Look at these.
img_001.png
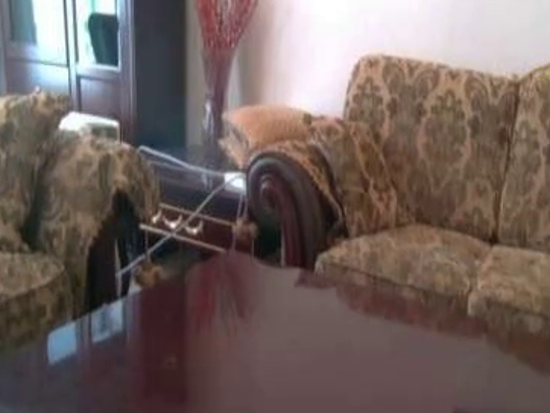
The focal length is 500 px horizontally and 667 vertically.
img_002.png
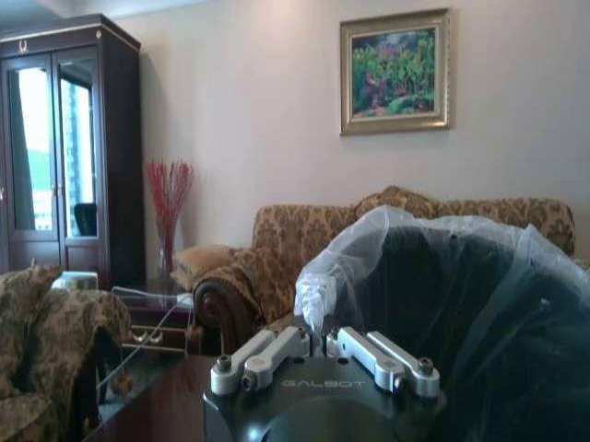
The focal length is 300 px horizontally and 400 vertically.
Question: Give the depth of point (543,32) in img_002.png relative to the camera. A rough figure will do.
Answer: 2.1 m

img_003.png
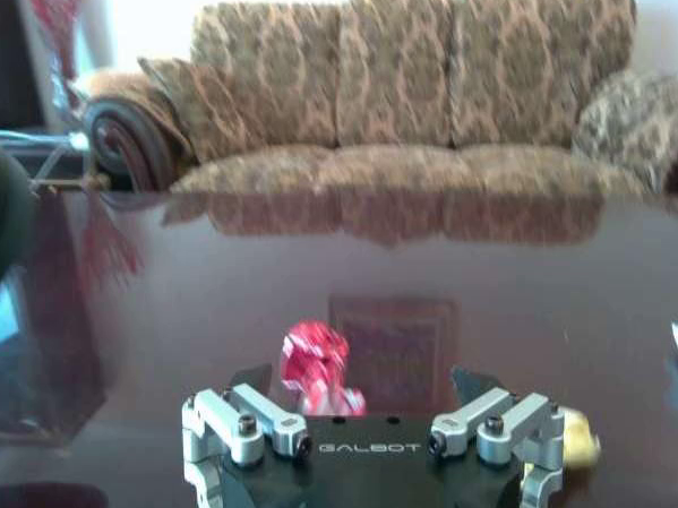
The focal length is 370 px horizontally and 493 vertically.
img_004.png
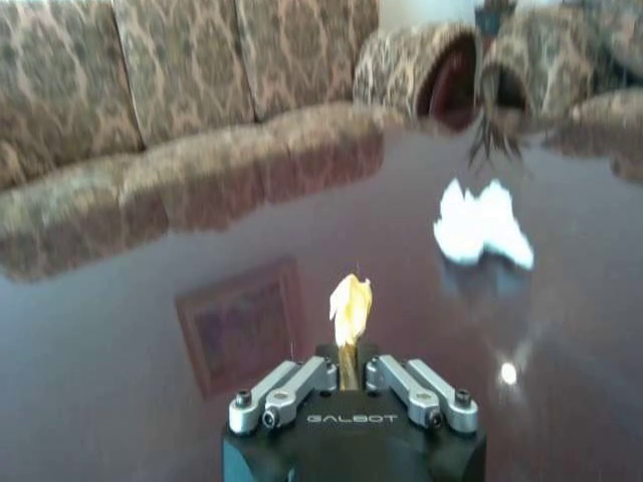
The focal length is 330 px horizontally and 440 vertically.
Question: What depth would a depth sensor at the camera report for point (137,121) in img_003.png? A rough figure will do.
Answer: 1.3 m

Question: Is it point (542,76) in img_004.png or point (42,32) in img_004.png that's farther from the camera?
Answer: Point (42,32) in img_004.png

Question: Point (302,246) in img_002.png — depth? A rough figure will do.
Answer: 2.1 m

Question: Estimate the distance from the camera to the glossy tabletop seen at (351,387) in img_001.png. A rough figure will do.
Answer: 0.8 m

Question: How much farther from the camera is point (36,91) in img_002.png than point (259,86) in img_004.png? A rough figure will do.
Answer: 0.9 m

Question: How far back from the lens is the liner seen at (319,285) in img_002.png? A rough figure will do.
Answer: 0.2 m

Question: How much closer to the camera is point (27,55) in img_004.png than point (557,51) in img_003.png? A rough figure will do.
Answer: 0.3 m

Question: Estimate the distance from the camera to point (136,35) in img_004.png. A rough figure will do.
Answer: 1.5 m

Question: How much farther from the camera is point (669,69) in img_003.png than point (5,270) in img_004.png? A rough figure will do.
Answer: 1.4 m

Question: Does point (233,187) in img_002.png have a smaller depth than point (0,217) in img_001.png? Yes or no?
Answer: No

